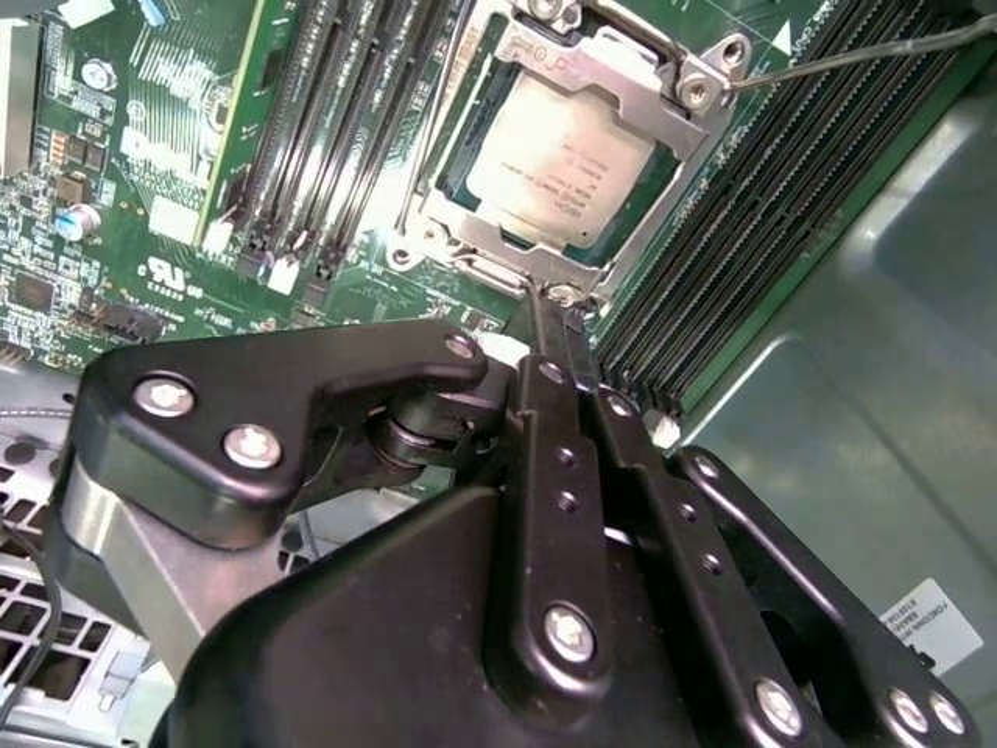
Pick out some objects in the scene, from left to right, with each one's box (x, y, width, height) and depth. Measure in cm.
green motherboard: [0, 0, 855, 371], 17.8 cm
perforated metal panel: [0, 427, 150, 318], 20.1 cm

